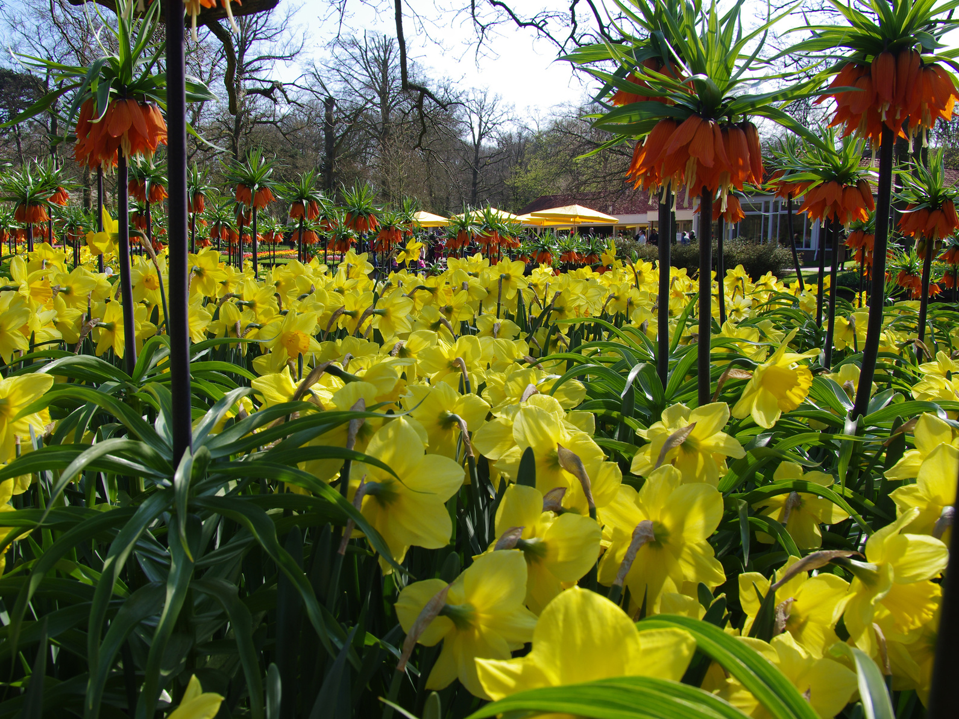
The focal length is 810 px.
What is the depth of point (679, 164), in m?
0.936
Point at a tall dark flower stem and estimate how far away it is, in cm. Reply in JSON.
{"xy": [876, 281], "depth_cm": 102.0}
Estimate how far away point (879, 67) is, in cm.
103.6
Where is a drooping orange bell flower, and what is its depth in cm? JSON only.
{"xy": [893, 95], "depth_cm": 103.5}
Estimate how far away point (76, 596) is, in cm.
76.6
